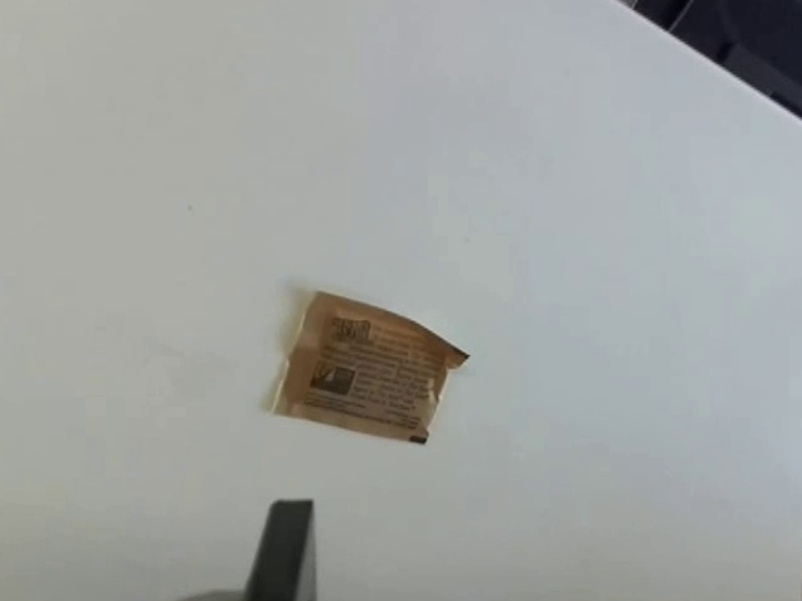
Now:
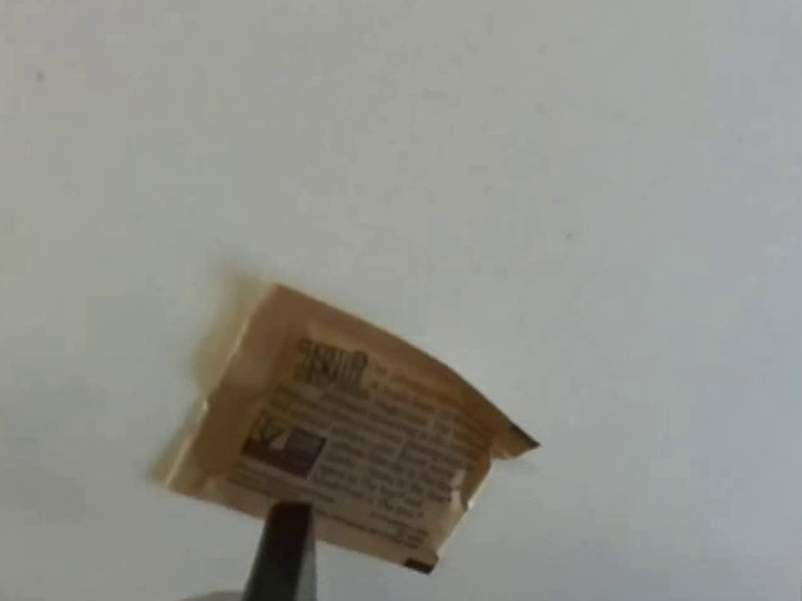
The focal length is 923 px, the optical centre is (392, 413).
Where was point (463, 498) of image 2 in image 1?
[436, 394]
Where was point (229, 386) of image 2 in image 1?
[299, 350]
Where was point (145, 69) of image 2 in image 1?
[238, 197]
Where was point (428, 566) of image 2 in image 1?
[423, 439]
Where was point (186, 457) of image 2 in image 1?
[281, 394]
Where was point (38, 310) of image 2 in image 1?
[197, 324]
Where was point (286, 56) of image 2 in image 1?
[305, 178]
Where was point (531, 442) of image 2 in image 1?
[465, 355]
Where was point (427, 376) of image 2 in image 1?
[403, 328]
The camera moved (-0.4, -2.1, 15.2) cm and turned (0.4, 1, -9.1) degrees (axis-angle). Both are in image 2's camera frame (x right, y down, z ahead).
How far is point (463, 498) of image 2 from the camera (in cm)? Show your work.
Same point in image 1: (436, 394)
Lens distortion: small
Without the rotation = (436, 394) rotated by (-0.4, -1, 9.1) degrees = (422, 406)
Disparity in y = 406 - 498 = -92 px
Pixels from centre = 406 - 413 = -7 px
Depth = (focal length * move down - pixels from centre * move ahead) / disparity = (923 * (-2.1) - (-7) * 15.2) / (-92) = (-1938.3 - (-106.4)) / (-92) = -1831.9 / (-92) = 19.9 cm
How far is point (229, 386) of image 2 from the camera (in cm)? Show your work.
Same point in image 1: (299, 350)
Lens distortion: small
Without the rotation = (299, 350) rotated by (-0.4, -1, 9.1) degrees = (293, 341)
Disparity in x = 293 - 229 = 64 px
Pixels from centre = 293 - 392 = -99 px
Depth = (focal length * move right - pixels from centre * move ahead) / disparity = (923 * (-0.4) - (-99) * 15.2) / 64 = (-369.2 - (-1504.8)) / 64 = 1135.6 / 64 = 17.7 cm
